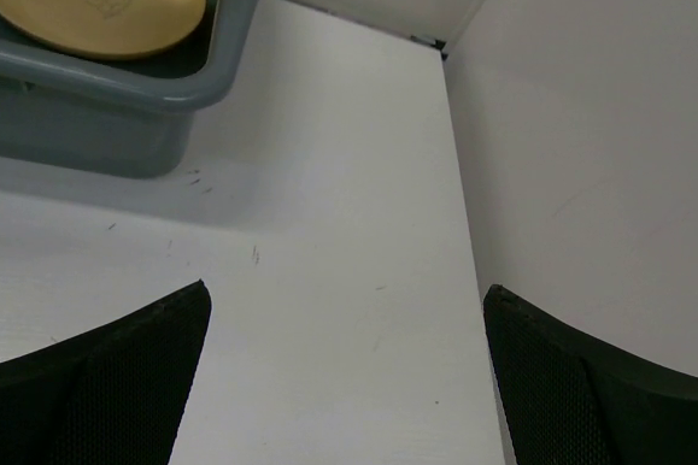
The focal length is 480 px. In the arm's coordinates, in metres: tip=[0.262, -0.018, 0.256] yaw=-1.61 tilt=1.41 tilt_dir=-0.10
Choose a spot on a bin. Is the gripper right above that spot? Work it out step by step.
Bin: pixel (44, 105)
Going straight down, the gripper lands at: (240, 416)
Gap right in the picture ≈ -0.164 m
Gap up in the picture ≈ 0.168 m
Picture right, in the arm's axes = (cos(yaw), sin(yaw)) = (cos(-1.61), sin(-1.61)) = (-0.039, -0.999)
Picture up, in the arm's axes = (-sin(yaw), cos(yaw)) = (0.999, -0.039)
Move = gap right × picture right + gap up × picture up = -0.164 × (-0.039, -0.999) + 0.168 × (0.999, -0.039) = (0.174, 0.157) m
Goal = tip + move = (0.262, -0.018) + (0.174, 0.157) = (0.436, 0.139) m
Distance to move = √(0.174² + 0.157²) = 0.234 m
Lined up (within 0.02 m)? 0.234 ≥ 0.02, so no
